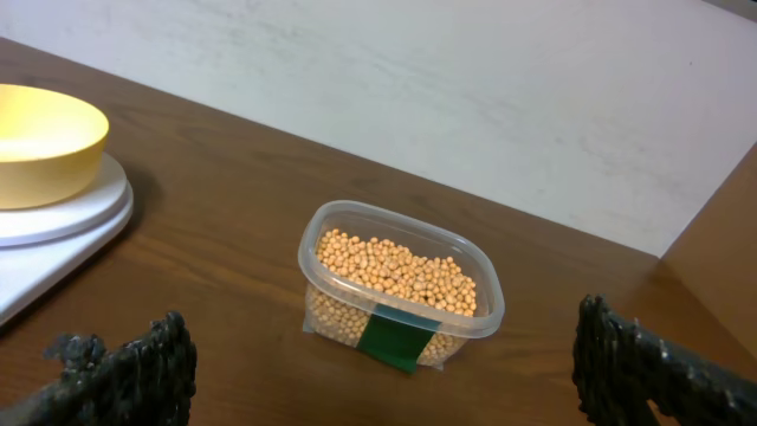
How far apart sideways are the gripper tips and the white scale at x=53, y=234, and in what direction (millimeters)? Answer in JSON. Use signs: + is right.
=> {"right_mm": -222}
fingertips—the pale-yellow bowl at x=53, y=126 distance (millimeters)? Answer in JSON.
=> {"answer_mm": 358}
How far forward is the white scale, measured from the fingertips along where the gripper points (millimeters)? Answer in JSON.
=> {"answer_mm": 158}
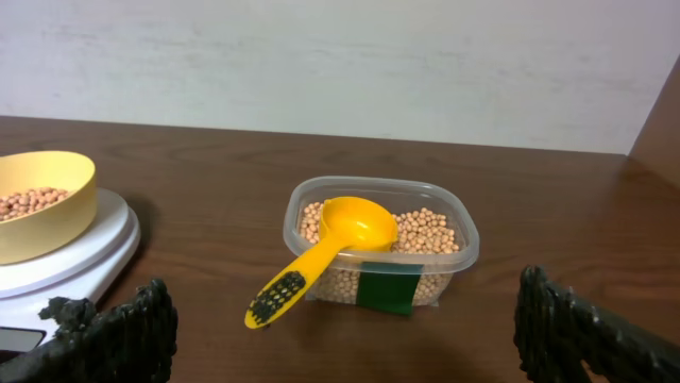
How far apart sideways are the gripper tips and the yellow scoop, and in what direction (millimeters)? Answer in JSON. Use signs: + is right.
=> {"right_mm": 16}
fingertips—the bowl at x=36, y=233 distance (millimeters)? Answer in JSON.
=> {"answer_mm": 273}
How far forward is the scale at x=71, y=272, measured from the fingertips along where the gripper points (millimeters)? Answer in JSON.
=> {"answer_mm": 145}
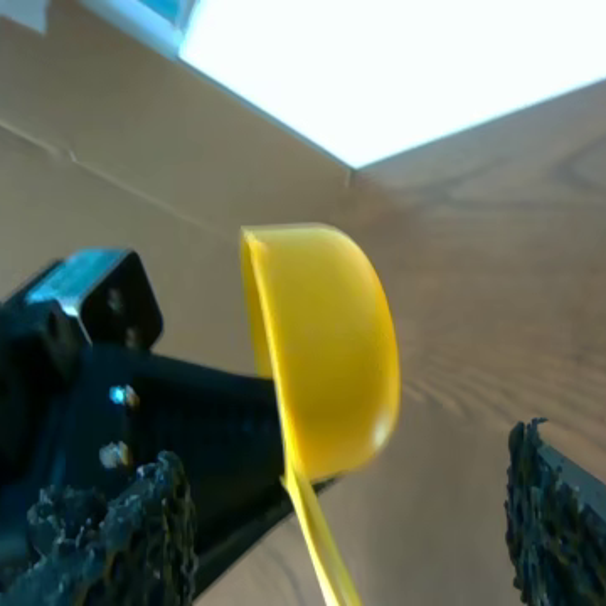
How far apart sideways are the gripper tips and the glossy yellow scoop at x=325, y=350, and in what direction (millimeters)? Answer in JSON. Count right as positive.
=> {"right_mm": -1}
How far forward is the glossy yellow scoop at x=325, y=350, measured from the fingertips along where the gripper points (millimeters)? Answer in JSON.
=> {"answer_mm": 38}
